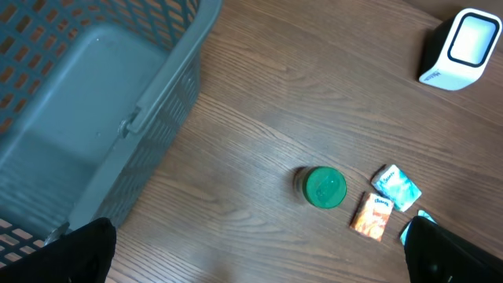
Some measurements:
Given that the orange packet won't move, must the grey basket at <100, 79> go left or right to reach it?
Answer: Right
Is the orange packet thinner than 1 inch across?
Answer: No
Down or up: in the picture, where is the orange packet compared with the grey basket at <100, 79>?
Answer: Down
